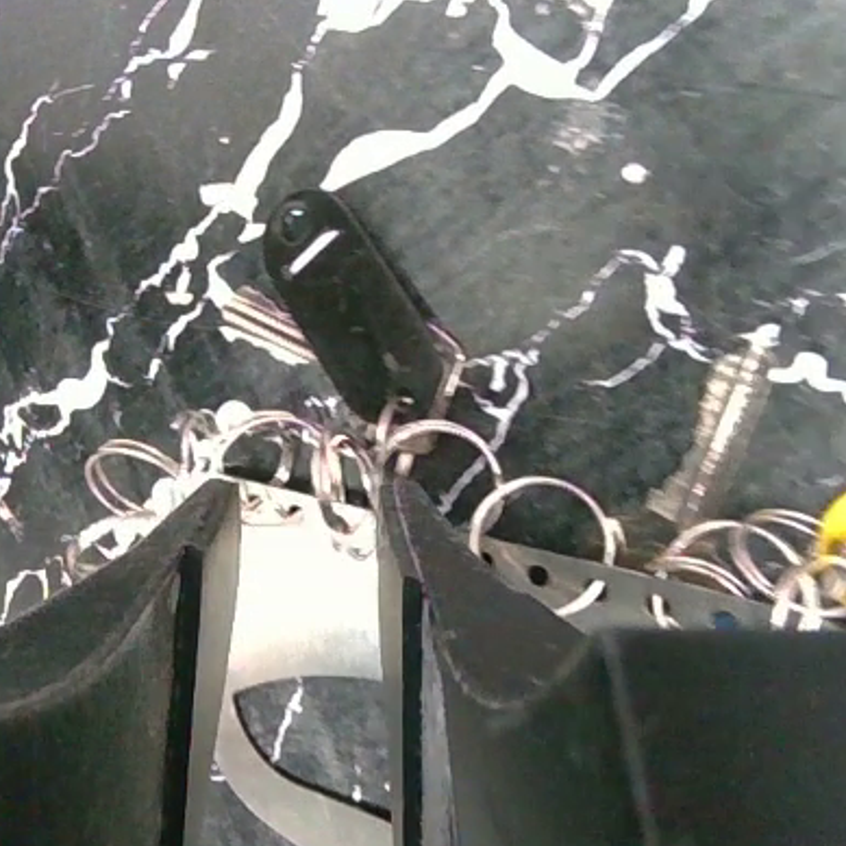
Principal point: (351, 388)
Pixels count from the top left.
Q1. Measured from the camera, what are the coordinates of the black fob along x right, y forward, z up? Please use metres.
A1. (0.001, 0.174, 0.016)

